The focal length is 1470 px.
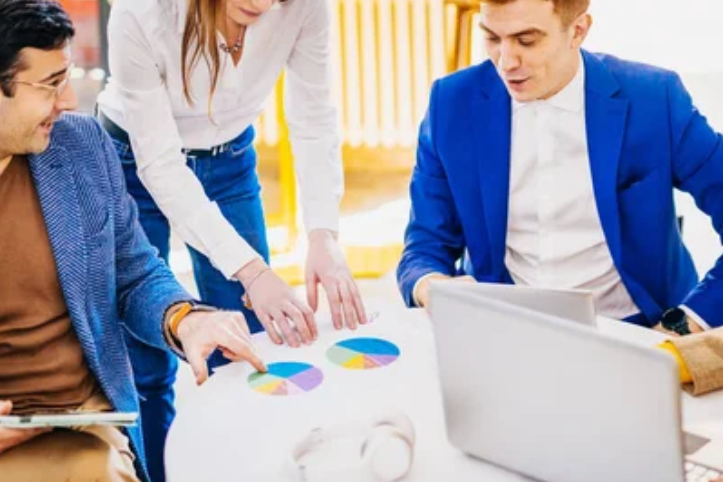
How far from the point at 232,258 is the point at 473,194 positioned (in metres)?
0.41

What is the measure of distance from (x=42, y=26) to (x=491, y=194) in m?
0.79

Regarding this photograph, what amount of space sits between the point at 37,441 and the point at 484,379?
64 centimetres

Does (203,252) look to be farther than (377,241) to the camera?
No

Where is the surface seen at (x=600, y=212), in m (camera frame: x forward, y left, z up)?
(2.39, -0.39, 0.05)

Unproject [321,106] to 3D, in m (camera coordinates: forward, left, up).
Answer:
(2.79, 0.08, 0.26)

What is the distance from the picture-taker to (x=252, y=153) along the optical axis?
111 inches

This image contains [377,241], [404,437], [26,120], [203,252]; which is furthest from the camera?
[377,241]

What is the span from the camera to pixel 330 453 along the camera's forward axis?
1800 mm

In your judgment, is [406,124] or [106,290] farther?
[406,124]

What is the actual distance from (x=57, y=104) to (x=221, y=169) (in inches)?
25.8

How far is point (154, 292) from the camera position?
7.30 feet

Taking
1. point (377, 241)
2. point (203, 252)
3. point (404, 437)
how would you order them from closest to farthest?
point (404, 437) < point (203, 252) < point (377, 241)

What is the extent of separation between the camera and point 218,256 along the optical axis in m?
2.46

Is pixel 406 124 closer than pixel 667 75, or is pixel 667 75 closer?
pixel 667 75

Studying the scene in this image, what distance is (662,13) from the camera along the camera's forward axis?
5.71 meters

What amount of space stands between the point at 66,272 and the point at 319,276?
44 centimetres

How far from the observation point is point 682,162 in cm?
240

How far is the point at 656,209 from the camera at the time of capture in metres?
2.40

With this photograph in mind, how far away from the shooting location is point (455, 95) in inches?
97.2

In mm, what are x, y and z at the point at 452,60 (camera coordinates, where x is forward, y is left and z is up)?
(3920, -241, 480)

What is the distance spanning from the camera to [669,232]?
7.98 feet

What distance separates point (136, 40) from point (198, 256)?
1.46 ft
